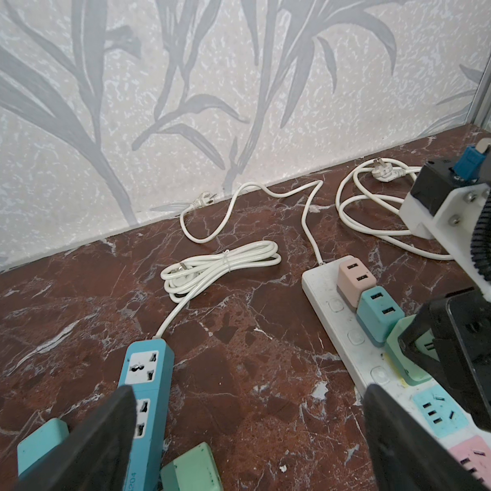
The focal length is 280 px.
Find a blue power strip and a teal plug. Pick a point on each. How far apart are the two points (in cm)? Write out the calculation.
Blue power strip: at (148, 365), depth ≈ 31.8 cm
Teal plug: at (380, 312), depth ≈ 27.3 cm
Difference in the image plane ≈ 25.5 cm
Depth difference = 31.8 − 27.3 = 4.5 cm
Straight-line distance = √(difference in the image plane² + depth difference²) = √(25.5² + 4.5²) = 25.9 cm
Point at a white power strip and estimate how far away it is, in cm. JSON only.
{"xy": [369, 367], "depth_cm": 28.5}
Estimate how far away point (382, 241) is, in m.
0.432
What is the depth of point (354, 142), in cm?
61.2
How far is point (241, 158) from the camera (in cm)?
56.0
